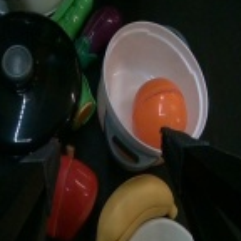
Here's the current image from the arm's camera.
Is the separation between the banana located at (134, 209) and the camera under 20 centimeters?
no
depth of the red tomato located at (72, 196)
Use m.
0.209 meters
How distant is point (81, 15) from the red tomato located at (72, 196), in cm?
15.3 centimeters
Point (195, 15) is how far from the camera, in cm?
38.5 centimeters
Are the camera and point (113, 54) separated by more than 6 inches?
yes
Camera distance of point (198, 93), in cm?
27.8 centimeters
